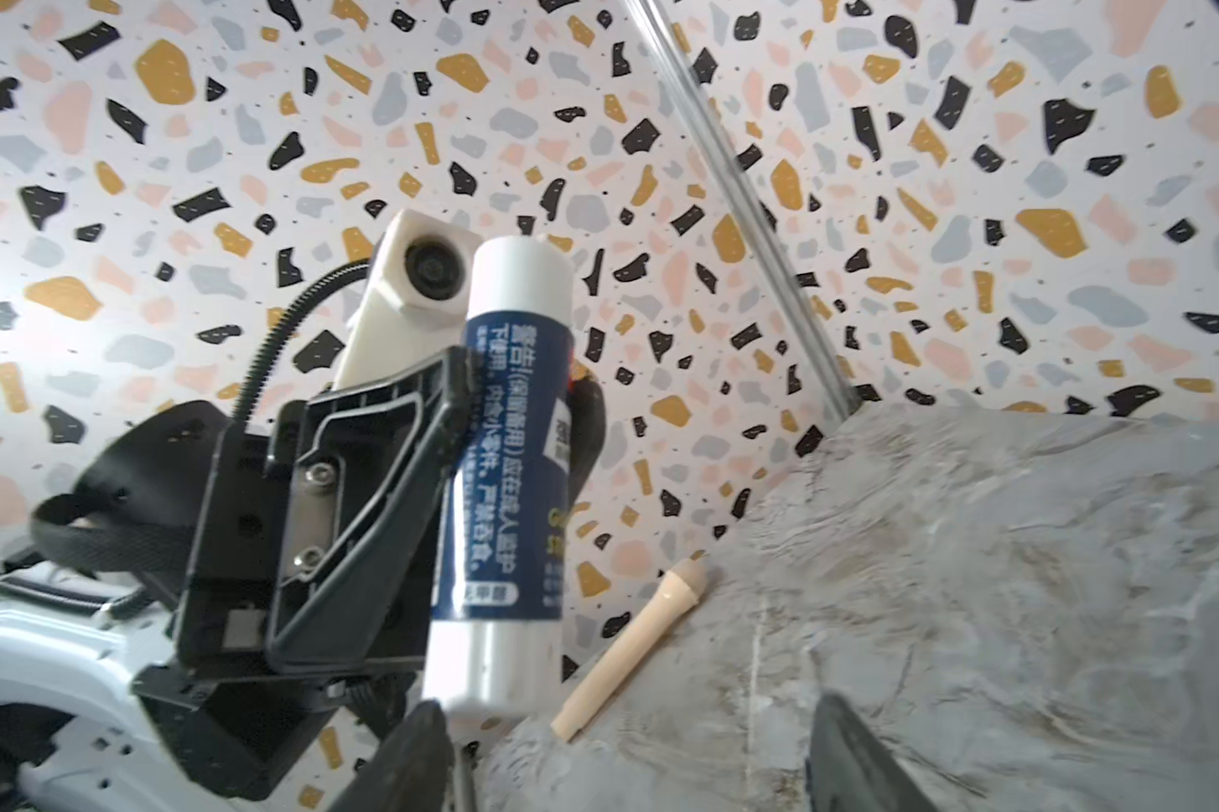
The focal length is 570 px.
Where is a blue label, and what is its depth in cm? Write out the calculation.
Pixel: (499, 578)
Edges: (496, 619), (514, 312)
Apparent span = sqrt((514 - 496)**2 + (619 - 312)**2) = 308 px
Physical span ~ 5.6 cm
Distance from the camera = focal length * physical span / apparent span = 570 * 5.6 / 308 = 10.4 cm
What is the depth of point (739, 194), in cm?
83.3
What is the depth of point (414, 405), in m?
0.123
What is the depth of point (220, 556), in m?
0.145
